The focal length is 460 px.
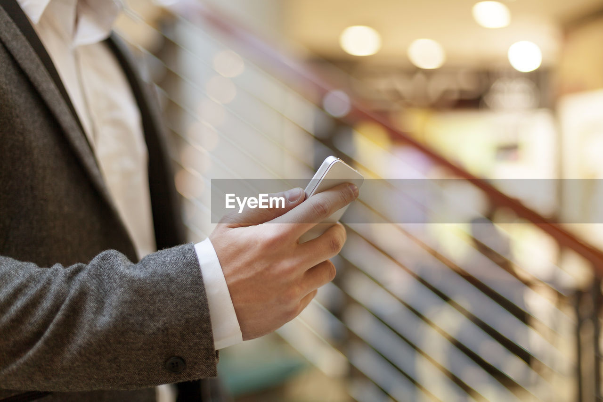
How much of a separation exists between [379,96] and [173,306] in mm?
5159

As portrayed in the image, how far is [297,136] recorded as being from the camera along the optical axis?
12.5ft

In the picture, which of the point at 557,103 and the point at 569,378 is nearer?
the point at 569,378

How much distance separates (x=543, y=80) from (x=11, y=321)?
6.34 metres

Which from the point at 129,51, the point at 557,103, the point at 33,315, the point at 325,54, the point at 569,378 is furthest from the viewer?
the point at 325,54

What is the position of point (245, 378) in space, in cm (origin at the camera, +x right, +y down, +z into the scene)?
(-23, 71, 183)

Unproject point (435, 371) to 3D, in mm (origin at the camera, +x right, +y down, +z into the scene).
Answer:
(853, 1086, 2914)

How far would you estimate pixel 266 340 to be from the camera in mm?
2480

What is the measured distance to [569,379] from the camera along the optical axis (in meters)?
2.53

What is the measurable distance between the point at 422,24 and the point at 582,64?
153 cm

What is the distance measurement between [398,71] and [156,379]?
568 cm

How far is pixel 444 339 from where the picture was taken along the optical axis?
2.83 metres

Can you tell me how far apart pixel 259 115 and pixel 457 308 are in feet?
5.50

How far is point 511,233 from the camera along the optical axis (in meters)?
3.30

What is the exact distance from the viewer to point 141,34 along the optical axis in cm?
274

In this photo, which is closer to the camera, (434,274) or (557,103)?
(434,274)

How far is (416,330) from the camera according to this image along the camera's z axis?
2723mm

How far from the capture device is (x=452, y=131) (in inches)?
229

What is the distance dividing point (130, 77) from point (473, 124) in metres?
5.56

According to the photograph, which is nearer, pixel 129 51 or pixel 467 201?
pixel 129 51

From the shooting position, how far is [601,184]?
12.1ft

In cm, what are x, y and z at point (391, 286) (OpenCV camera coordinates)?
(65, 61, 330)

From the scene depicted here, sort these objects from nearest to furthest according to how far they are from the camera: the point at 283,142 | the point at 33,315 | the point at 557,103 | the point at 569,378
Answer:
the point at 33,315
the point at 569,378
the point at 283,142
the point at 557,103
